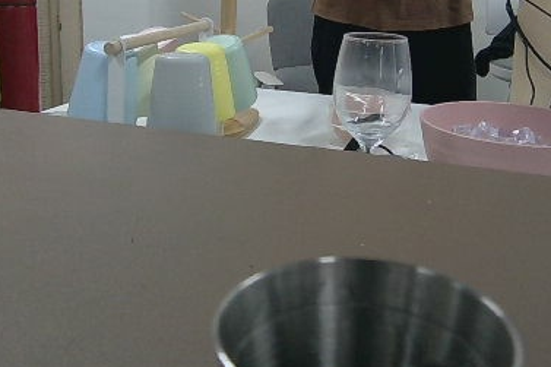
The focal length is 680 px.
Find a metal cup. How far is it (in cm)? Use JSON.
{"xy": [335, 344], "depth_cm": 13.9}
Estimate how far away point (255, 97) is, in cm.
87.6
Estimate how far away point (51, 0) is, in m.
1.929
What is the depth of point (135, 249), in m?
0.389
